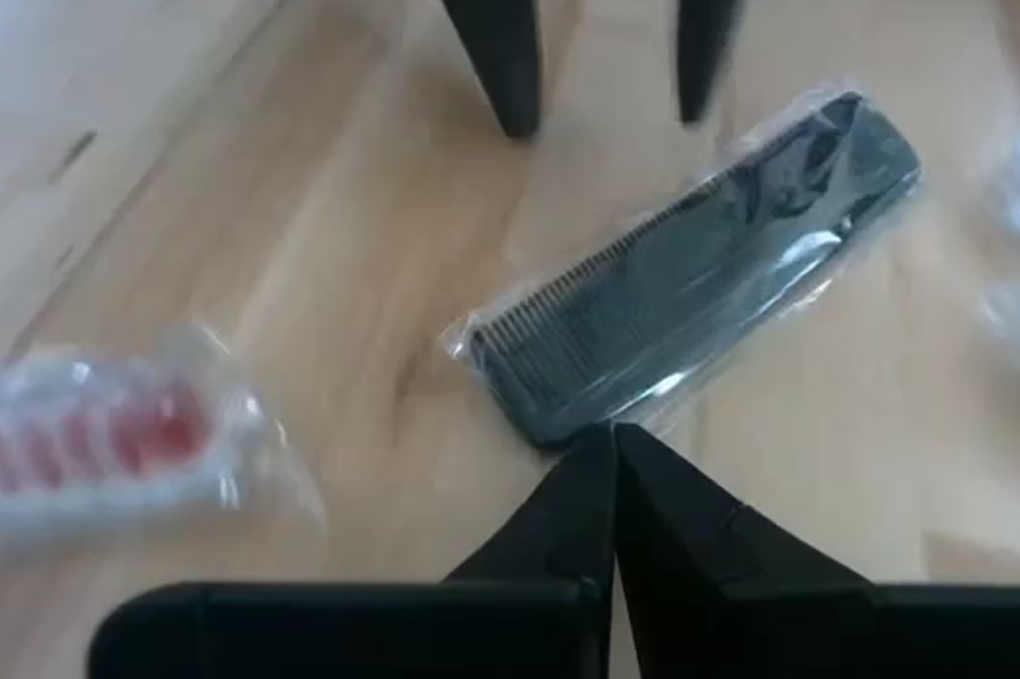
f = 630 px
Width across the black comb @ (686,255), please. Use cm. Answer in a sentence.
The estimated width of the black comb @ (686,255) is 3.0 centimetres.

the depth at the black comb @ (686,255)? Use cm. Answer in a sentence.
Along the camera's viewing axis, the black comb @ (686,255) is 12.6 centimetres out.

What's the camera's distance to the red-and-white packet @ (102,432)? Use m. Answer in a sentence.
Measured from the camera, the red-and-white packet @ (102,432) is 0.099 metres away.

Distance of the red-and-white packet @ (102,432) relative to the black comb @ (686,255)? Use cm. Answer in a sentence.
Taking depth into account, the black comb @ (686,255) and the red-and-white packet @ (102,432) are 10.6 centimetres apart.

